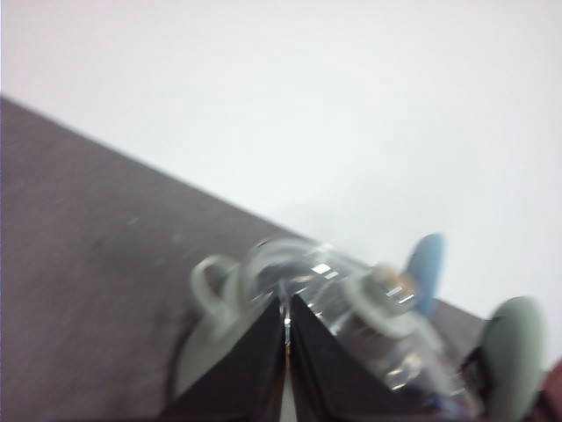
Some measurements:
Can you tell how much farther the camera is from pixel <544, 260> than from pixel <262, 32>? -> 14.4 inches
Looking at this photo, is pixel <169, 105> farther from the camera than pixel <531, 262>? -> no
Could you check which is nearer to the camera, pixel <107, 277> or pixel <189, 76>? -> pixel <107, 277>
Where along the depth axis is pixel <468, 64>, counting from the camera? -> 29.4 inches
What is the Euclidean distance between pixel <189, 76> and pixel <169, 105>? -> 2.4 inches
